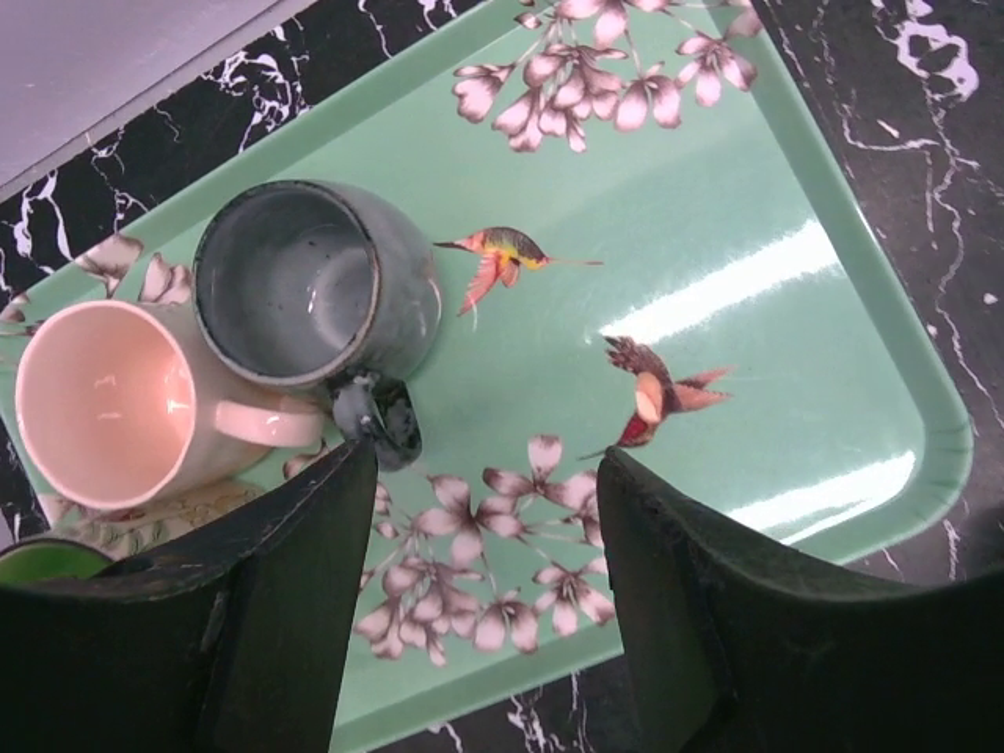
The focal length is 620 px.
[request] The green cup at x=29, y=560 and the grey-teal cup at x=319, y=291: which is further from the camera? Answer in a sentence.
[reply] Of the green cup at x=29, y=560 and the grey-teal cup at x=319, y=291, the one with the larger depth is the grey-teal cup.
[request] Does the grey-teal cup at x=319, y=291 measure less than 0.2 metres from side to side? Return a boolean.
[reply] True
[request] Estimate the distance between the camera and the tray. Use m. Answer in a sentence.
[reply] From the lens, the tray is about 0.288 metres away.
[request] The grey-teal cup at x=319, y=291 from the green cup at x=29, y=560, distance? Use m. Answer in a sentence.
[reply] The vector from the grey-teal cup at x=319, y=291 to the green cup at x=29, y=560 has a length of 0.169 metres.
